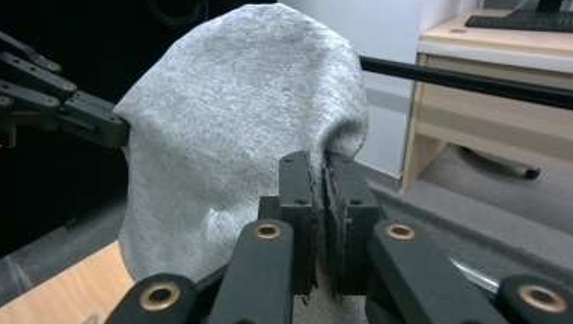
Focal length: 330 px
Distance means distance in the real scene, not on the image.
Operator: what is distance between the point at (391, 113) and the point at (67, 146)
Robot: 142 cm
Operator: Looking at this photo, what's the depth of the point at (463, 100)?
Robot: 124 cm
Operator: Can you tell how far the point at (391, 113) is from the camera?
Robot: 144 cm
Operator: please estimate depth for the point at (42, 157)
Robot: 136 cm
Operator: Are the camera and the point at (27, 177) separated by more than 80 cm?
Robot: yes
Operator: From where this photo was taken, how far away is the point at (112, 9)?
Robot: 129 cm
